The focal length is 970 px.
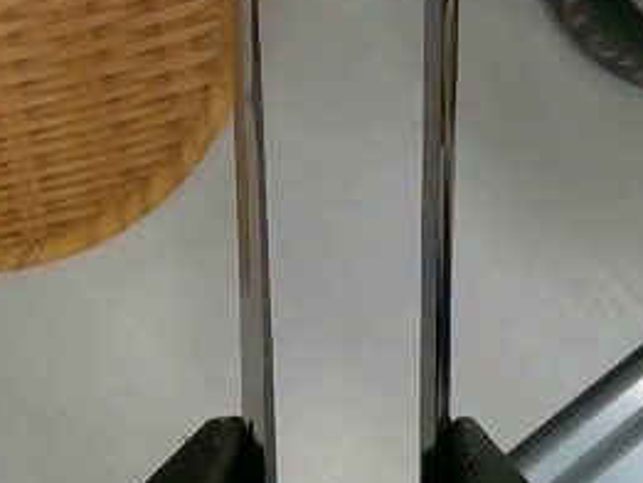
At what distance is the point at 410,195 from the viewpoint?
1.094ft

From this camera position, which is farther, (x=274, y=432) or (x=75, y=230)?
(x=274, y=432)

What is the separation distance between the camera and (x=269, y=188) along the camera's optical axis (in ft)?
1.080

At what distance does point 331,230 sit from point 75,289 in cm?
8.9

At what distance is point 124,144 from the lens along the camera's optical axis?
311 mm

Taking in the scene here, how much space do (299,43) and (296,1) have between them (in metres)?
0.014

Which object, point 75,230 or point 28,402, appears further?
point 28,402

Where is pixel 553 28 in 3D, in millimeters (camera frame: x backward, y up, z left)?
(-337, 73, -80)

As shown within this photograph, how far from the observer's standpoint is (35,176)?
31.0 centimetres

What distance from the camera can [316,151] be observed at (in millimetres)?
331

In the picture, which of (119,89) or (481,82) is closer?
(119,89)

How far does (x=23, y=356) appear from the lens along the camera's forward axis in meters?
0.323

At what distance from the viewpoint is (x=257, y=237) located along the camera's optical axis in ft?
1.072

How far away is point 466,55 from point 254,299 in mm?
110

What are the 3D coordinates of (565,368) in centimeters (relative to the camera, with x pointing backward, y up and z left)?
(-34.0, -4.5, -8.7)

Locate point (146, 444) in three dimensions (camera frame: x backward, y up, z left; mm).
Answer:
(-327, -70, 60)

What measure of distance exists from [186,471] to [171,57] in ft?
0.697

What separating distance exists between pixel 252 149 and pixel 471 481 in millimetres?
215

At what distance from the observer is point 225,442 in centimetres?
13.3

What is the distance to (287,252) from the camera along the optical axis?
1.083 ft

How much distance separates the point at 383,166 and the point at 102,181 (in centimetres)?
9.4
